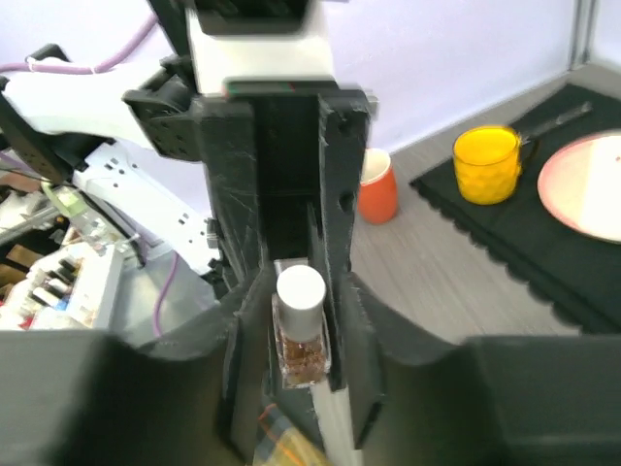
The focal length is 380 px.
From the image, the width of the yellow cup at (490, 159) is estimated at 9.3 cm.
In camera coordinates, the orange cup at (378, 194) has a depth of 58.8 cm.
